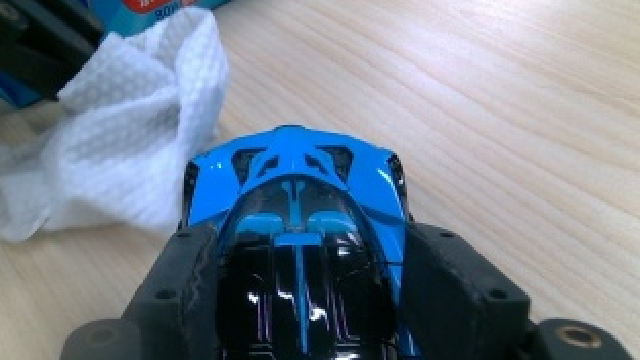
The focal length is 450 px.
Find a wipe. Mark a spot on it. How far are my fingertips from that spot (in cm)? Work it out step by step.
Where the fingertips would meet: pixel (305, 266), depth: about 11.2 cm
Wipe: pixel (95, 176), depth: about 14.9 cm
Forward = object depth - fingertip depth = 14.9 - 11.2 = 3.7 cm
Right of the fingertips: about -6.8 cm
Down from the fingertips: about -2.7 cm
Distance = sqrt(forward^2 + right^2 + down^2) = sqrt(3.7^2 + (-6.8)^2 + (-2.7)^2) = 8.2 cm
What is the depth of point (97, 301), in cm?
14.1
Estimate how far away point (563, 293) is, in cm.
13.2
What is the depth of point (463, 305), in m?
0.069
